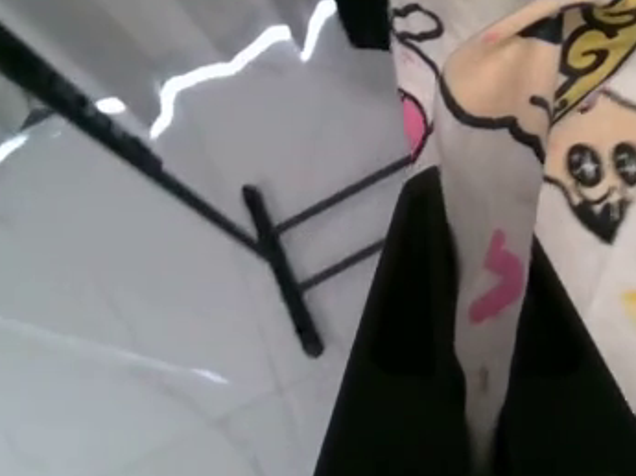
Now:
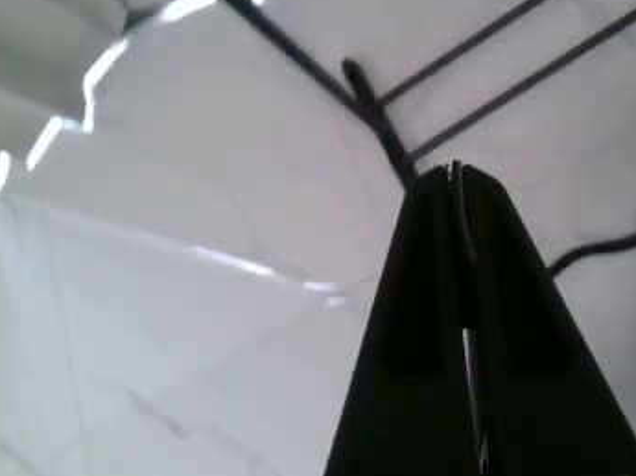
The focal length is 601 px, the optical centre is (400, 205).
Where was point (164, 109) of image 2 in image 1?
[56, 212]
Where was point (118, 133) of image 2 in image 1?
[3, 229]
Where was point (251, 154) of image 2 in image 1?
[141, 268]
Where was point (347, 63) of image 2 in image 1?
[247, 189]
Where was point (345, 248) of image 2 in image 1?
[226, 373]
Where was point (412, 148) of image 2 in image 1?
[302, 278]
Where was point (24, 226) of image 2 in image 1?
out of view
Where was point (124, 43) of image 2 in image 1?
[22, 137]
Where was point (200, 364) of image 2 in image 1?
out of view
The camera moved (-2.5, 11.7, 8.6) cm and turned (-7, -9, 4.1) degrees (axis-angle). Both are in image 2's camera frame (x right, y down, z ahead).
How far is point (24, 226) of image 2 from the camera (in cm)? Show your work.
Match in image 1: out of view, so can't triangulate
Depth: about 146.4 cm
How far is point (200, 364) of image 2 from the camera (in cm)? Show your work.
Match in image 1: out of view, so can't triangulate
Depth: about 119.9 cm
